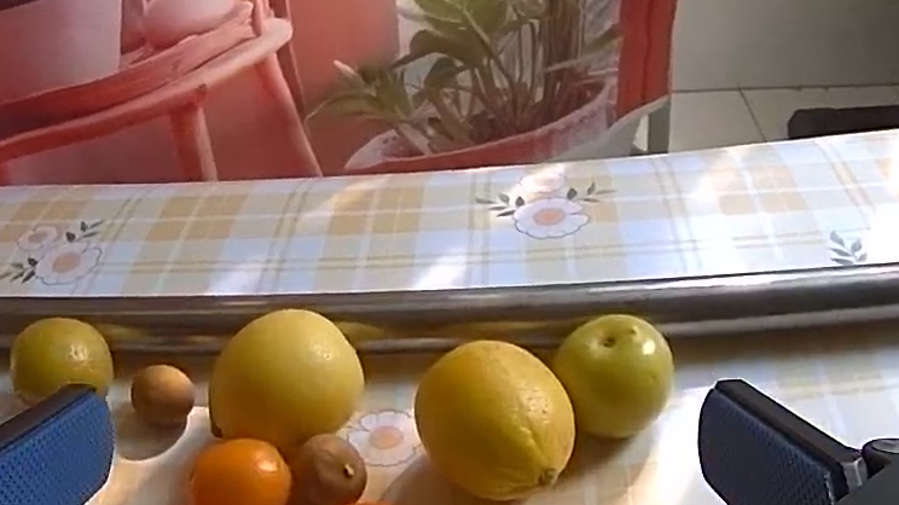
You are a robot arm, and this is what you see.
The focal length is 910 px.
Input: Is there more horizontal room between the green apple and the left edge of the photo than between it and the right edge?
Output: yes
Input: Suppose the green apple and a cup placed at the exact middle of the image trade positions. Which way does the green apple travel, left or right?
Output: left
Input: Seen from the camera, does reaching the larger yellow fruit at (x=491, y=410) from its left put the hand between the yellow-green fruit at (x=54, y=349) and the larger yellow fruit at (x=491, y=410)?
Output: yes
